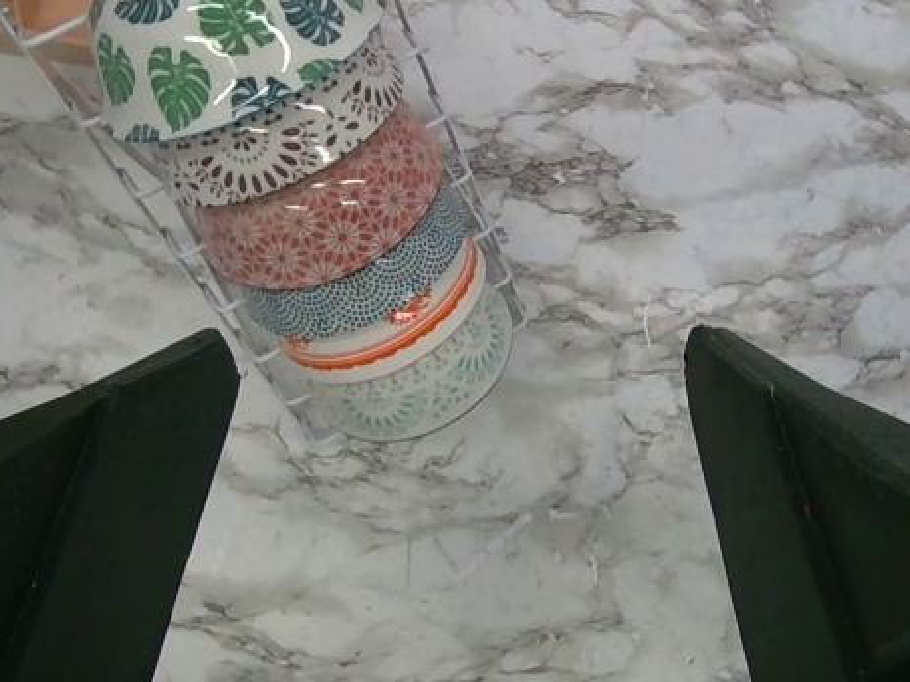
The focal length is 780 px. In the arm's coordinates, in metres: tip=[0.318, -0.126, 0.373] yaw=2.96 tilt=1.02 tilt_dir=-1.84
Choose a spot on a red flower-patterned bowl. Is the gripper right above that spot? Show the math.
Red flower-patterned bowl: pixel (320, 228)
Spot straight below the gripper: (407, 352)
Offset right in the picture ≈ -0.037 m
Offset up in the picture ≈ 0.048 m
Picture right, in the arm's axes = (cos(yaw), sin(yaw)) = (cos(2.96), sin(2.96)) = (-0.984, 0.181)
Picture up, in the arm's axes = (-sin(yaw), cos(yaw)) = (-0.181, -0.984)
Move = offset right × picture right + offset up × picture up = -0.037 × (-0.984, 0.181) + 0.048 × (-0.181, -0.984) = (0.028, -0.054) m
Target = tip + move = (0.318, -0.126) + (0.028, -0.054) = (0.346, -0.180) m
Distance to move = √(0.028² + (-0.054)²) = 0.061 m
Lined up (within 0.02 m)? 0.061 ≥ 0.02, so no
